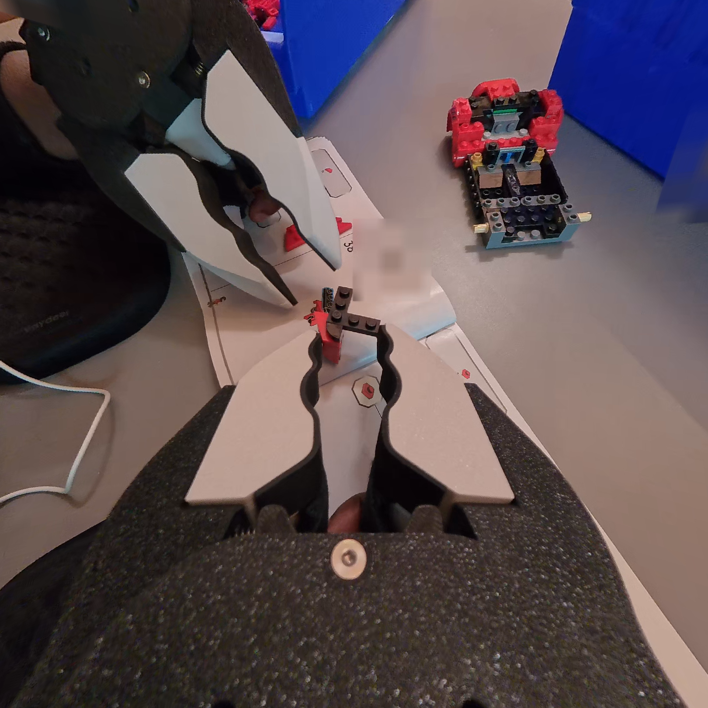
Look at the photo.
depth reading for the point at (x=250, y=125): 0.12 m
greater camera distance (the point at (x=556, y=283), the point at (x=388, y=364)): The point at (x=556, y=283)
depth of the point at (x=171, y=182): 0.13 m
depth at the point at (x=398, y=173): 0.22 m
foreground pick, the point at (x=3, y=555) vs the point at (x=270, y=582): The point at (x=270, y=582)
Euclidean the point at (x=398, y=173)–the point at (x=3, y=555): 0.31 m
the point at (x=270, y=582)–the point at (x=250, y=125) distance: 0.16 m
